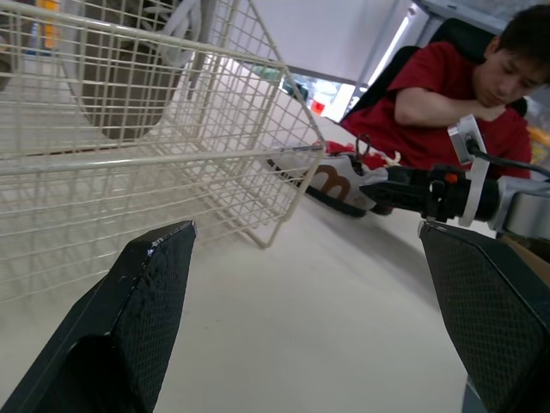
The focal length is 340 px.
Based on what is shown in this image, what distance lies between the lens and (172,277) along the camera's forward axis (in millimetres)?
81

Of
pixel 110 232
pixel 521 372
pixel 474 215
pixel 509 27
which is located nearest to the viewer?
pixel 521 372

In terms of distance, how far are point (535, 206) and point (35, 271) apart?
1.359ft

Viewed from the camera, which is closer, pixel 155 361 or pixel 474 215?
pixel 155 361

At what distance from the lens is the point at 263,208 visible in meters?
0.31

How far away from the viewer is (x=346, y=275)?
30.8 cm

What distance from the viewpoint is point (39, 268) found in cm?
19.0

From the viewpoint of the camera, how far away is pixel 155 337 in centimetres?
7.1

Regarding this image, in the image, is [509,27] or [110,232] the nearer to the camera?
[110,232]

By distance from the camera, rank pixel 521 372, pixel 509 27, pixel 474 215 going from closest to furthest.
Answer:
pixel 521 372 < pixel 474 215 < pixel 509 27

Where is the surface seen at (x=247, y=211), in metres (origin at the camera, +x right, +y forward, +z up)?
(-0.028, 0.312, -0.006)

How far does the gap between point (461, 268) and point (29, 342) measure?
7.44 inches

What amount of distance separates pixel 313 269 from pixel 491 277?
0.23 m

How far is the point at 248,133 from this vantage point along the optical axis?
291 millimetres

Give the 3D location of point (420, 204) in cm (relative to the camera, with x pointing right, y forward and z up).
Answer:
(15.4, 36.6, 0.1)

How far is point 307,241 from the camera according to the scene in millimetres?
327

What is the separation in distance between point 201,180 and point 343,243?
156 millimetres

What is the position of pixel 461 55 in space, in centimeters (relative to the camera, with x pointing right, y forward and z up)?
(57.7, 106.3, 47.1)

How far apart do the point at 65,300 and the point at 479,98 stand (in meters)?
1.15

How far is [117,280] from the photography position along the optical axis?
2.52 inches

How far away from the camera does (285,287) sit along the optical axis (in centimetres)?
26.3

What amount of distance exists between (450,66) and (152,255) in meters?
1.18

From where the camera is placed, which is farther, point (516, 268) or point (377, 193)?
point (377, 193)
